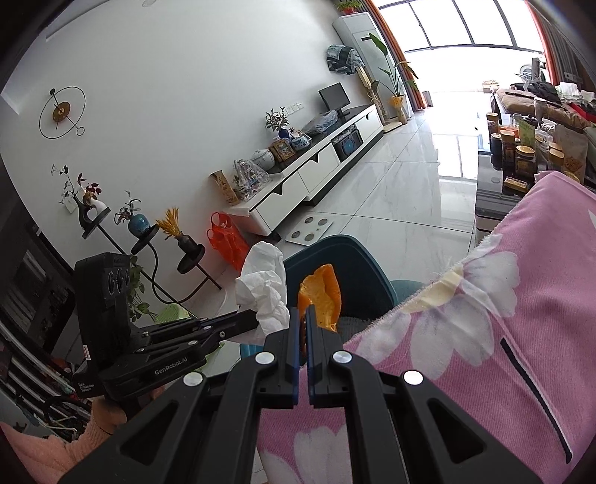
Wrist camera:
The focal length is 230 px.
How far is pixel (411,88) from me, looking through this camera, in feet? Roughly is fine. Around 7ft
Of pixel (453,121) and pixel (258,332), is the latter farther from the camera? No
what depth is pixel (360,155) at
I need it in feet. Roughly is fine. Around 7ft
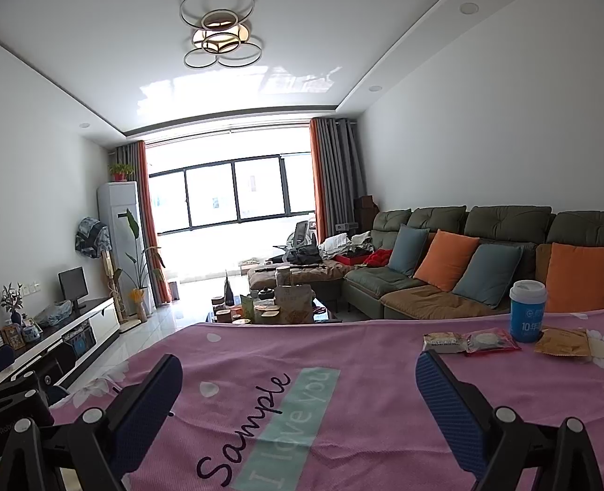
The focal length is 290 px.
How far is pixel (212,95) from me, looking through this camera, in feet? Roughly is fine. Around 9ft
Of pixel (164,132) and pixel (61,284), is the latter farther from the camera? No
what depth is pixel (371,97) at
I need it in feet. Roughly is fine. Around 10ft
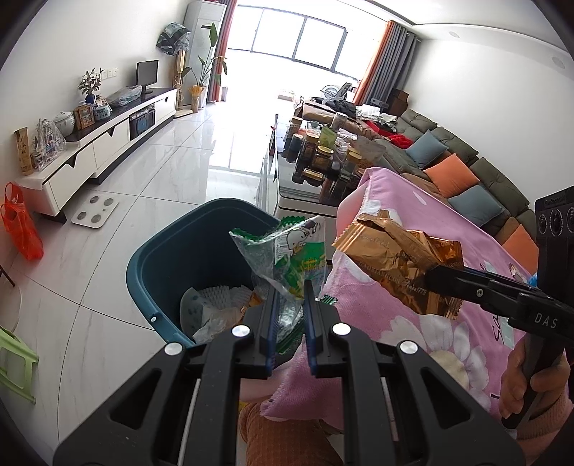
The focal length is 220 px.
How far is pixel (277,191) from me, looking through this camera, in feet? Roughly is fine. Around 3ft
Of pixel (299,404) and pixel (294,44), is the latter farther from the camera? Yes
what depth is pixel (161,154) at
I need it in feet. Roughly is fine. Around 5ft
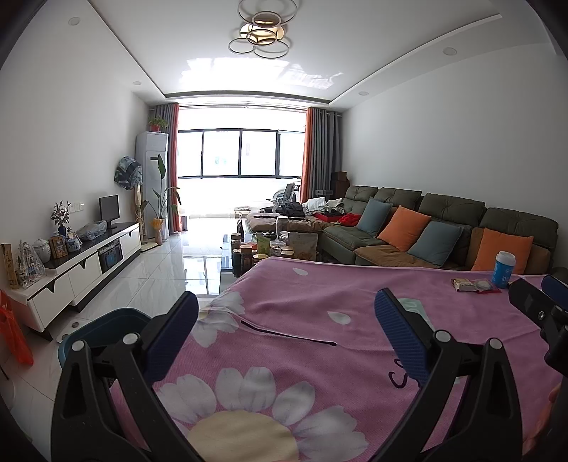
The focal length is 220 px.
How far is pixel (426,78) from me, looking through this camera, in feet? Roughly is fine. Around 5ft
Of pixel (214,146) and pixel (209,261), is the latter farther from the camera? No
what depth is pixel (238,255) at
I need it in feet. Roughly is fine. Around 4ft
